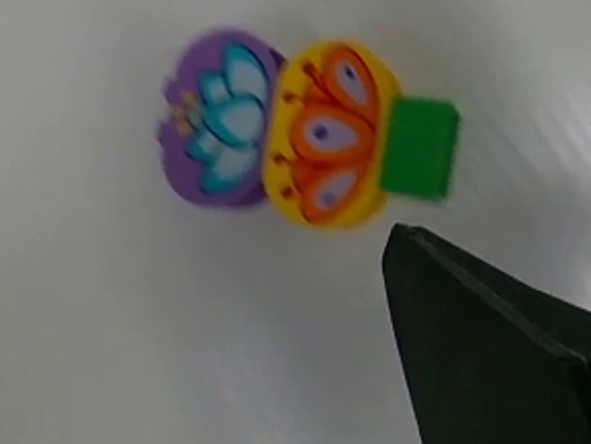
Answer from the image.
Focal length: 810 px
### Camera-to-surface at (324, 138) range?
26.8 cm

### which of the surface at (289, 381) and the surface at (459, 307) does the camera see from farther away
the surface at (289, 381)

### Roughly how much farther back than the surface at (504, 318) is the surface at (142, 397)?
21.2 cm

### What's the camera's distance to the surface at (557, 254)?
28.0 cm

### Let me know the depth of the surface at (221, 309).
31.0 cm

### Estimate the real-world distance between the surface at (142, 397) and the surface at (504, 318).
23.6 cm

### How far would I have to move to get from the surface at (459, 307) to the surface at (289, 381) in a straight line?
19.1 cm

